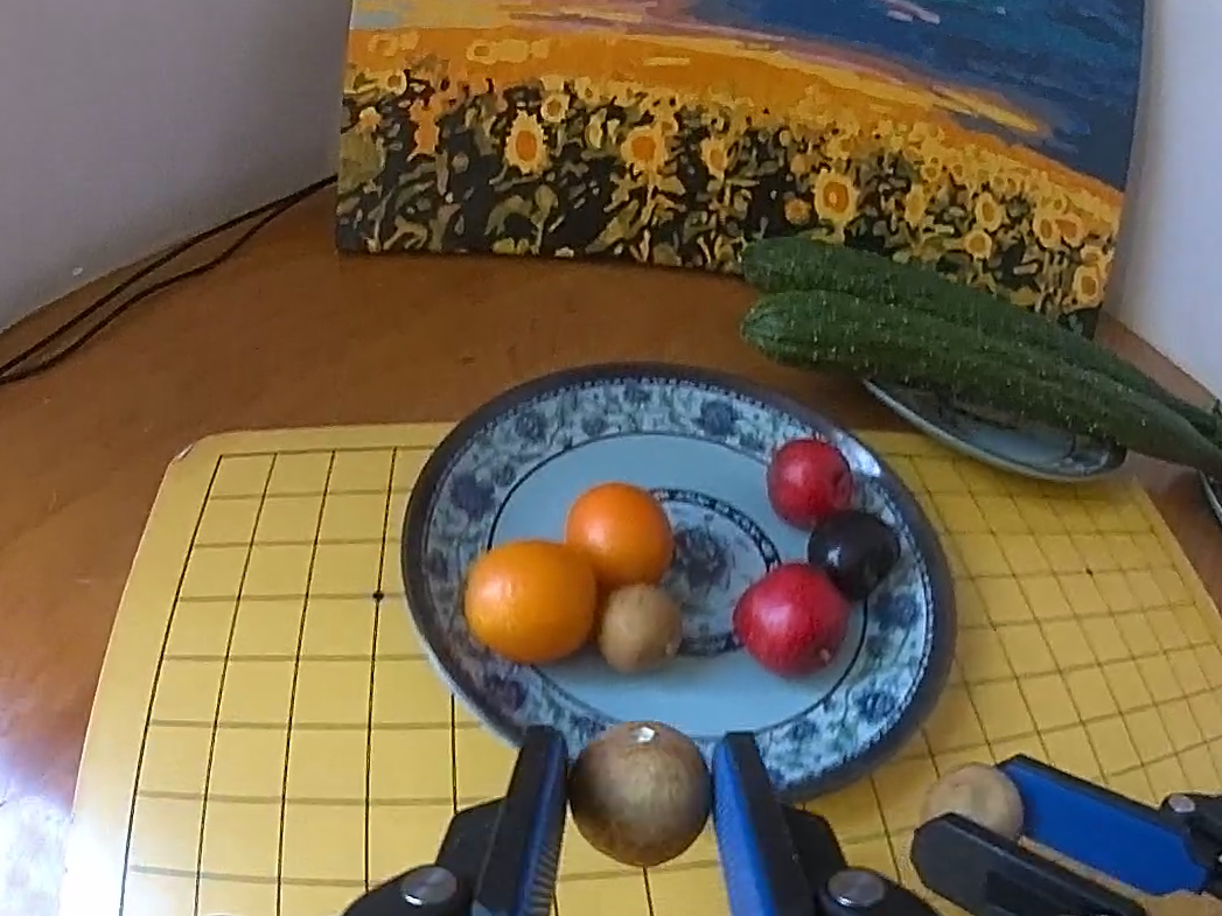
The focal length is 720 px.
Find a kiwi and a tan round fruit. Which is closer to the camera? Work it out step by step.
Kiwi: pixel (983, 792), depth ≈ 13.2 cm
Tan round fruit: pixel (639, 777), depth ≈ 11.2 cm
Compare the depths: 11.2 < 13.2
Closer: tan round fruit
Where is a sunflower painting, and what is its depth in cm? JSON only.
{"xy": [658, 13], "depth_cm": 29.1}
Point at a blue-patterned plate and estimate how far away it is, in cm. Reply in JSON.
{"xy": [691, 435], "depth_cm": 26.5}
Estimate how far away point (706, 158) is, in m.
0.336
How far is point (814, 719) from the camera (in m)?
0.195
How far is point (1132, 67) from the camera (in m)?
0.298
